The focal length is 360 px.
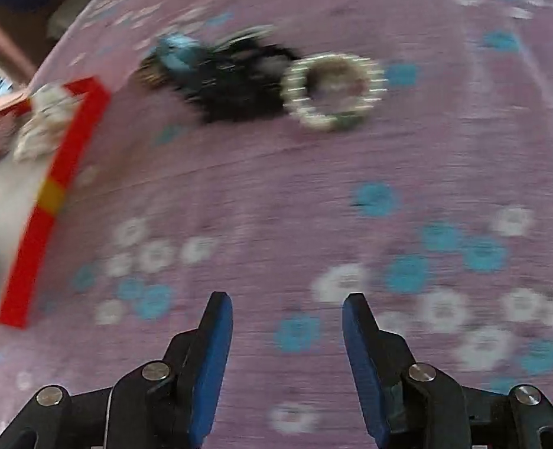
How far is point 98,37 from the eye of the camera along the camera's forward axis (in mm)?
442

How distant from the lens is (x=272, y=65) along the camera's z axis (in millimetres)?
247

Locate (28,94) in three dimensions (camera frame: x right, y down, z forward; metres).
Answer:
(-0.400, -0.201, 0.454)

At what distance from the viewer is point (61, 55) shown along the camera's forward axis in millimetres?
472

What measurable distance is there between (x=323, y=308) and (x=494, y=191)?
0.374ft

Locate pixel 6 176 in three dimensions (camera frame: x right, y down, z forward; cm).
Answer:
(-33.5, -5.5, 35.5)

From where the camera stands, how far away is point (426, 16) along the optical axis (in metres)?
0.241

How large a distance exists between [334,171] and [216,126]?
10.4 centimetres

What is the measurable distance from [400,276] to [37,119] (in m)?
0.383

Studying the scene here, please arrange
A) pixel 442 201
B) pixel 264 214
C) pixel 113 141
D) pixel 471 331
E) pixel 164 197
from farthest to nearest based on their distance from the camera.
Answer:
pixel 113 141, pixel 164 197, pixel 264 214, pixel 442 201, pixel 471 331

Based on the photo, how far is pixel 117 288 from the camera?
23.5 cm

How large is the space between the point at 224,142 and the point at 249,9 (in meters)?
0.176

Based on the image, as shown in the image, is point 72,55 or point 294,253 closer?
point 294,253

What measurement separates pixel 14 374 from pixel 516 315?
37.3 cm

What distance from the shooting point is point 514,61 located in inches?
7.82

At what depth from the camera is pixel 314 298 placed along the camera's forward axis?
0.615ft

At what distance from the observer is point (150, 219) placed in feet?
0.818

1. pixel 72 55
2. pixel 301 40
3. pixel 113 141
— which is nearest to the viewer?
pixel 301 40

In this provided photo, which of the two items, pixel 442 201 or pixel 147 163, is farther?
pixel 147 163

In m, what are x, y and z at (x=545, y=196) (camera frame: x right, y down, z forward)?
(0.149, -0.014, 0.161)

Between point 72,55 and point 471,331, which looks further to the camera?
point 72,55

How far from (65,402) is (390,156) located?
198mm

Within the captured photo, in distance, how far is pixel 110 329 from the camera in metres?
0.224
